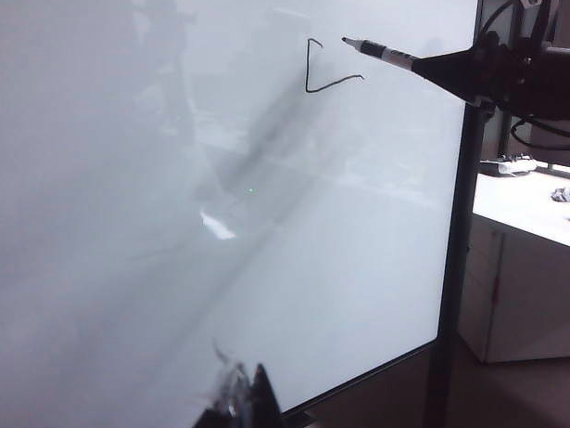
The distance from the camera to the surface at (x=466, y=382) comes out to 1.600m.
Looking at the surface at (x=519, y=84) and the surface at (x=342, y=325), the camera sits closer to the surface at (x=519, y=84).
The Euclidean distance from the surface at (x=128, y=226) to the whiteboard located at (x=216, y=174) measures 0.106m.
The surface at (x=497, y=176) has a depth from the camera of 1.581m.
